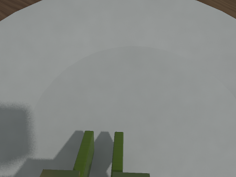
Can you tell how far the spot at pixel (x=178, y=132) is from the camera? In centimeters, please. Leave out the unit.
13.8
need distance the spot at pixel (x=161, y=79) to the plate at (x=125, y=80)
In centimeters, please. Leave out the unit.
2.7
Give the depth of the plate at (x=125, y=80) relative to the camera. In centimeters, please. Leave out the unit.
15.4
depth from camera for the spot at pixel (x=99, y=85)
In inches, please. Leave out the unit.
5.9
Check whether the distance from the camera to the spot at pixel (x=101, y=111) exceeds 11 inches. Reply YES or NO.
NO
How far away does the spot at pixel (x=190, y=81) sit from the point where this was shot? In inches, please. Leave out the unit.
6.3
